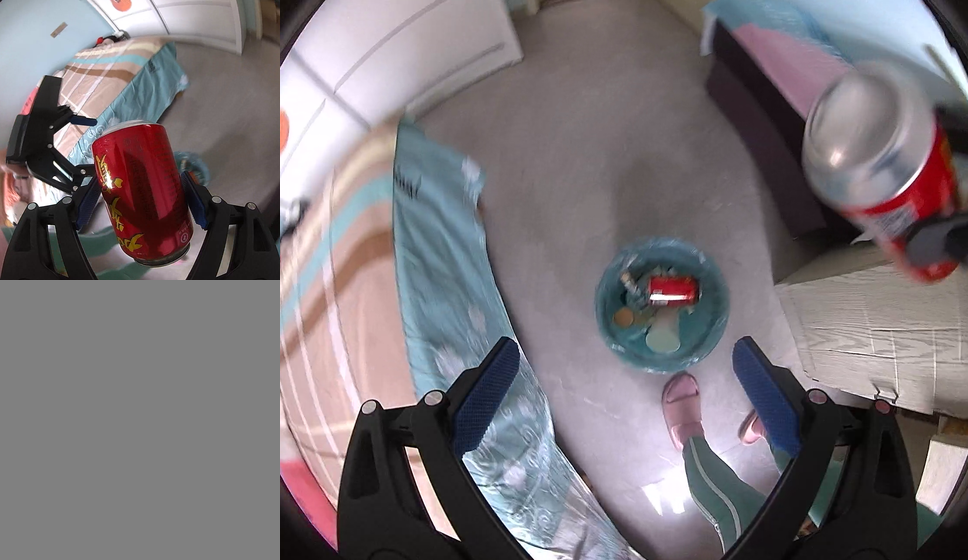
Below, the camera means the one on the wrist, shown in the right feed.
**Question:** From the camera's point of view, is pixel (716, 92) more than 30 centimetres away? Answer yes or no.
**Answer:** yes

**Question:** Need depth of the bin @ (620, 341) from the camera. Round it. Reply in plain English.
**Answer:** The bin @ (620, 341) lies at roughly 49 centimetres from the camera.

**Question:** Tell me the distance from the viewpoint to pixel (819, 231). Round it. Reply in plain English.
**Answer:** Along the camera's viewing axis, pixel (819, 231) is 63 centimetres out.

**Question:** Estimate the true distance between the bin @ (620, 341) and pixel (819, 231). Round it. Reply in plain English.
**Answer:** The estimated distance from pixel (819, 231) to the bin @ (620, 341) is 66 centimetres.

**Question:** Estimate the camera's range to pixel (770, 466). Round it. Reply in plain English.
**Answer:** The depth of pixel (770, 466) is 67 centimetres.

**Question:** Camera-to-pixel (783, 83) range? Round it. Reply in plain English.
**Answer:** The distance between the camera and pixel (783, 83) comes out to 45 centimetres.

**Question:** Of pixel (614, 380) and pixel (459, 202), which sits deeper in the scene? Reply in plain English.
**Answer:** Of pixel (614, 380) and pixel (459, 202), the one sitting further away is pixel (614, 380).

